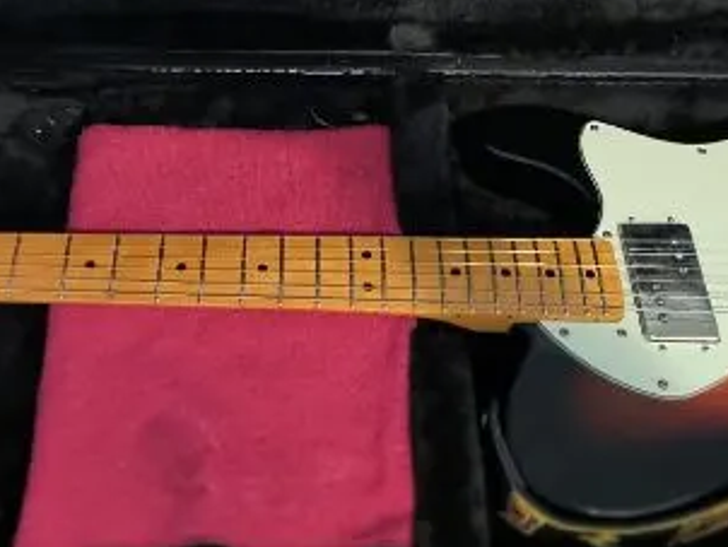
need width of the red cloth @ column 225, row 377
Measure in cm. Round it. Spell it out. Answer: twenty-one centimetres
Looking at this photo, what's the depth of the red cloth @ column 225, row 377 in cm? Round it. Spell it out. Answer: ninety-two centimetres
